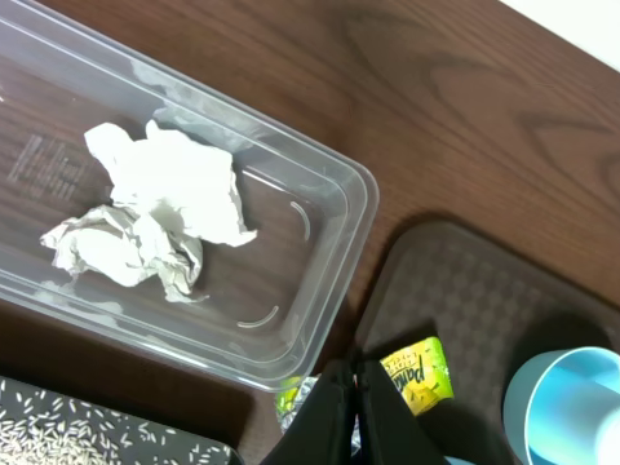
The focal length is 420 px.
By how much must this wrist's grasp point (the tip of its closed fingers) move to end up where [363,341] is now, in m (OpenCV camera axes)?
(0.033, 0.050, 0.225)

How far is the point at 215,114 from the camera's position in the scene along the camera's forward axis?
0.803ft

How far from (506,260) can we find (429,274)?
0.07 m

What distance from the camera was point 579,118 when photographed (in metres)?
0.37

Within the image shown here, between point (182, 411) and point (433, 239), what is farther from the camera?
point (433, 239)

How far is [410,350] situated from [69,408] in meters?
0.23

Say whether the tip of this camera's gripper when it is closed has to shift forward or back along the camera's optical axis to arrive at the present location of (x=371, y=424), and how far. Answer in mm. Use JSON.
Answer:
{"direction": "back", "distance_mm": 29}

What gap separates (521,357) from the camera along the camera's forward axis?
1.109 ft

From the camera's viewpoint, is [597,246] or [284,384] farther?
[597,246]

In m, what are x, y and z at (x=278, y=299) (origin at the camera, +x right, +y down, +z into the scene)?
(-0.022, 0.049, 0.315)

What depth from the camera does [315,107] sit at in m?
0.34

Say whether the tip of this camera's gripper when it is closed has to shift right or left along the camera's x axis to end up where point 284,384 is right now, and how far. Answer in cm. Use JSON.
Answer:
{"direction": "left", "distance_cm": 2.1}

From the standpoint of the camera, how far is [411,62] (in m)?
0.35

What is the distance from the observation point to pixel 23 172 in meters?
0.30

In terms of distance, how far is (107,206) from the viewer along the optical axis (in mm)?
302

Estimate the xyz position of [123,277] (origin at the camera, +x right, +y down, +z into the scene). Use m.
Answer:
(-0.123, 0.030, 0.291)

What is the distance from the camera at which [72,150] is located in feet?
0.99

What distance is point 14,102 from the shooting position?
0.30 metres

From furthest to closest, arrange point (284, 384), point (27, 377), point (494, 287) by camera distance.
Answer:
point (494, 287) > point (27, 377) > point (284, 384)

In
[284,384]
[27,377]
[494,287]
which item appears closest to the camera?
[284,384]

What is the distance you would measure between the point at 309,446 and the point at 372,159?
296 mm

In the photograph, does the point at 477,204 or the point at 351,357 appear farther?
the point at 477,204

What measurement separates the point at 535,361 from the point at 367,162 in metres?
0.21

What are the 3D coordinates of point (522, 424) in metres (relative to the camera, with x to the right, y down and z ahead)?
(0.154, 0.139, 0.288)

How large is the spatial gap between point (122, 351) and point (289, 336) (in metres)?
0.11

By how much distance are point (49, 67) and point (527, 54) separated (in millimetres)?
389

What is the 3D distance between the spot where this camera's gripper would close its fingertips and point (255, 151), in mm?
202
